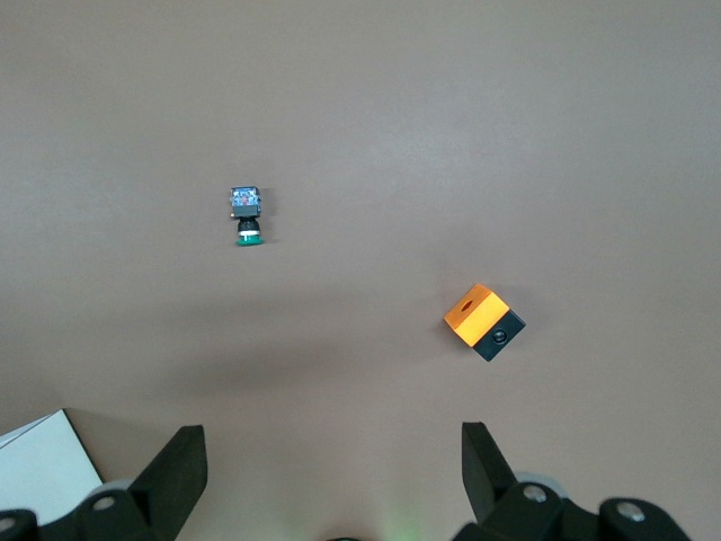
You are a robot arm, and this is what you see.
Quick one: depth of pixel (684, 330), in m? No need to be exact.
0.65 m.

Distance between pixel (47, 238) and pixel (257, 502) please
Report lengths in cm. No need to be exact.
51 cm.

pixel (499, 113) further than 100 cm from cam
No.

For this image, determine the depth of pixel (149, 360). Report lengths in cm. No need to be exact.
65 cm.

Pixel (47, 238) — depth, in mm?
622 mm.

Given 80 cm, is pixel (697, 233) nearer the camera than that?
Yes.

